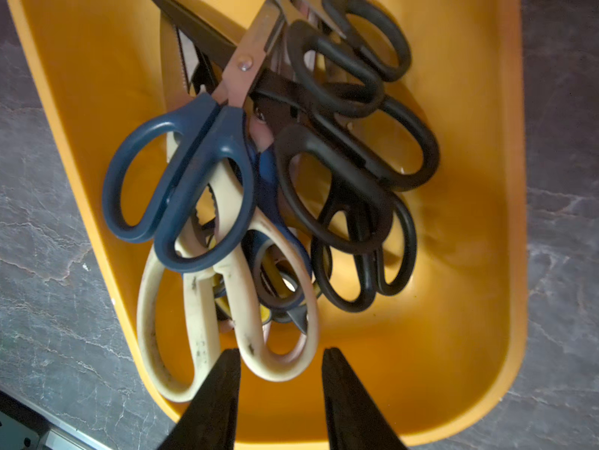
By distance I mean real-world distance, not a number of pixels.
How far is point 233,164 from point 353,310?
0.295 feet

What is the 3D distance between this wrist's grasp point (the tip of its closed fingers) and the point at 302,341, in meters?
0.03

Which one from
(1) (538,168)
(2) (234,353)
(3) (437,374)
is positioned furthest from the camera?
(1) (538,168)

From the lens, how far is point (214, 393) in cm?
7.0

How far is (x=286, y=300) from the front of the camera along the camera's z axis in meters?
0.12

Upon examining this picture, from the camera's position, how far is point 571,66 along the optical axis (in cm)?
14.0

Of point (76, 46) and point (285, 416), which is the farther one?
point (285, 416)

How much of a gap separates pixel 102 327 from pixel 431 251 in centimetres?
24.3

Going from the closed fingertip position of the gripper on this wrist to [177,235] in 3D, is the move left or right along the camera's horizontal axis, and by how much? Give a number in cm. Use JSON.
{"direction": "left", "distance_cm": 4.3}

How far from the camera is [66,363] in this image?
19.9cm

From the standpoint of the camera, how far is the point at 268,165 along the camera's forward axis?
4.70 inches

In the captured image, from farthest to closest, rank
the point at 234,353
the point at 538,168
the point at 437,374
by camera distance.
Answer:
the point at 538,168 > the point at 437,374 > the point at 234,353

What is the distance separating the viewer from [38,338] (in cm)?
19.5

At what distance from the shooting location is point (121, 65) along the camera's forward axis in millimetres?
121

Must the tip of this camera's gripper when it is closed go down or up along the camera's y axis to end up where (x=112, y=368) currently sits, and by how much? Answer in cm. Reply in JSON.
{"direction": "down", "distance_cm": 6.2}

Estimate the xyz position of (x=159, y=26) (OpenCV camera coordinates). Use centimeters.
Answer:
(-8.0, -10.5, 13.6)

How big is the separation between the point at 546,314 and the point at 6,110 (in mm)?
374

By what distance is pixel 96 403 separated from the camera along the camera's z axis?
207mm

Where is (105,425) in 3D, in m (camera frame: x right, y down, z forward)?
(-0.174, 0.167, 0.212)

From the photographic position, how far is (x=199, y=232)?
0.11 meters

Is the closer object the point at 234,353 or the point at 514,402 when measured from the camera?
the point at 234,353

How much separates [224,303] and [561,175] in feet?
0.63

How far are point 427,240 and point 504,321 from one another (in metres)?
0.05

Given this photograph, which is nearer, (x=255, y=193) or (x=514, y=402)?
(x=255, y=193)

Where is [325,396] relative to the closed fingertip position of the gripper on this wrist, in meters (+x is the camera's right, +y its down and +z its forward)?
(0.017, 0.008, -0.003)

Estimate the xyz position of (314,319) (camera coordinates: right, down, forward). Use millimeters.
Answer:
(6, 40, 116)

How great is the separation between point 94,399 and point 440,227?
0.973ft
